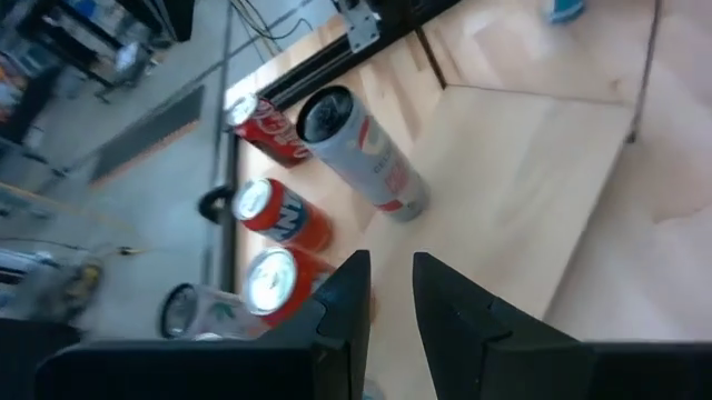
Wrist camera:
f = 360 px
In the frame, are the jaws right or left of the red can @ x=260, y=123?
Right.

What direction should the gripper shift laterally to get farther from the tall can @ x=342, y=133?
Right.

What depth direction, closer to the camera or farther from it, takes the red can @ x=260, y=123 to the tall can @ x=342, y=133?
Closer.

